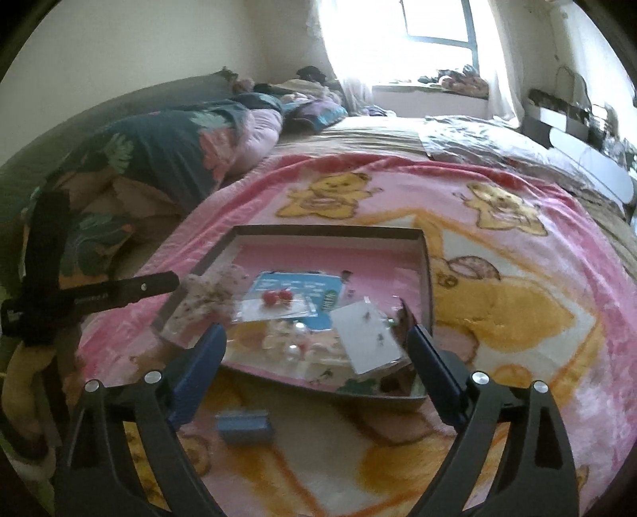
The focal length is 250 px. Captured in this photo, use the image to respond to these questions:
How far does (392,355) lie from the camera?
0.173 metres

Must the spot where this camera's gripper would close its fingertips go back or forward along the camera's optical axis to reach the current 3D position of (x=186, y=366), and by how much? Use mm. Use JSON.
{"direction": "back", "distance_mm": 53}

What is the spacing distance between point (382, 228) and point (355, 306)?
15.2 cm

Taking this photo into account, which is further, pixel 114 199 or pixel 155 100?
pixel 155 100

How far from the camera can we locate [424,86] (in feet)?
6.286

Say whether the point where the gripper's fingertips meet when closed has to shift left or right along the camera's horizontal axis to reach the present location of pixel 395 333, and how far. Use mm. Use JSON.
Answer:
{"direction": "right", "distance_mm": 70}

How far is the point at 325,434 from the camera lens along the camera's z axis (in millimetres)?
167

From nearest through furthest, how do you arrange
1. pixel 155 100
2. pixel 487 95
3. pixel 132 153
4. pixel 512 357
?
1. pixel 512 357
2. pixel 132 153
3. pixel 155 100
4. pixel 487 95

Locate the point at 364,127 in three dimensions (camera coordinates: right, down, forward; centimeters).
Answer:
(24.5, -68.2, 110.1)

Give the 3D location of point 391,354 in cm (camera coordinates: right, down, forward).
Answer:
(5.9, 7.3, 17.4)

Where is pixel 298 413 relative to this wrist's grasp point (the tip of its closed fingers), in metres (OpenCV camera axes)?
(-0.016, 0.098, 0.056)

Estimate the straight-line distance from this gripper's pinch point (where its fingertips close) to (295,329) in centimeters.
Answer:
10.6

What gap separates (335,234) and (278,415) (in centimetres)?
25.0

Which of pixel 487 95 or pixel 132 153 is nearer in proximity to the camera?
pixel 132 153

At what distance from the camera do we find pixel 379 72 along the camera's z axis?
2086mm

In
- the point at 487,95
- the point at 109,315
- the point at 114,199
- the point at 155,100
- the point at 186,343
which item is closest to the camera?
the point at 186,343

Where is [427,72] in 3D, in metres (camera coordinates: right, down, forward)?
(1.252, -2.124, 1.918)

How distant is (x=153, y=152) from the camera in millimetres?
399

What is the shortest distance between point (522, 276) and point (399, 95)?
2648 mm

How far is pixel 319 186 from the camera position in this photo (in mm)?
545

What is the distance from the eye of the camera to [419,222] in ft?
1.258

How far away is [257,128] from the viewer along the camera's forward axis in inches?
30.41

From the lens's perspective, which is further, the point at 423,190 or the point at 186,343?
the point at 423,190

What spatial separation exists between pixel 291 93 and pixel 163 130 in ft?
5.839

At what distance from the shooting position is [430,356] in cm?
8.5

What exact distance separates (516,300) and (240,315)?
1.094 feet

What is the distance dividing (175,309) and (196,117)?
0.491 m
